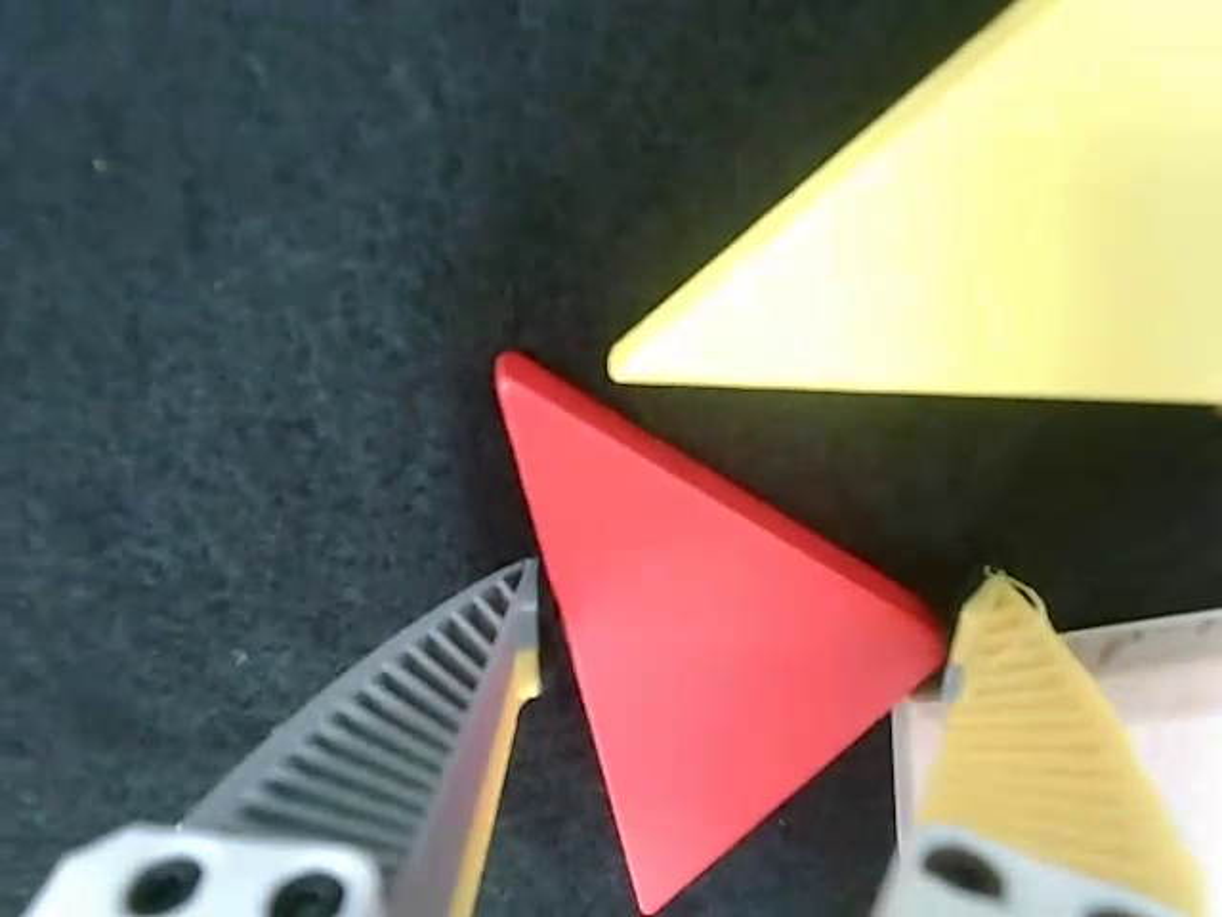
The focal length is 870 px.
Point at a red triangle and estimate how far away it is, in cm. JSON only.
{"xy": [688, 650], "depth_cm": 10.7}
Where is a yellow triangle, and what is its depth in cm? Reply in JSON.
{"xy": [991, 249], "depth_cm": 7.5}
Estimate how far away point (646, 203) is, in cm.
8.9
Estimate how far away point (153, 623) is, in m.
0.117
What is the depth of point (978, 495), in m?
0.104
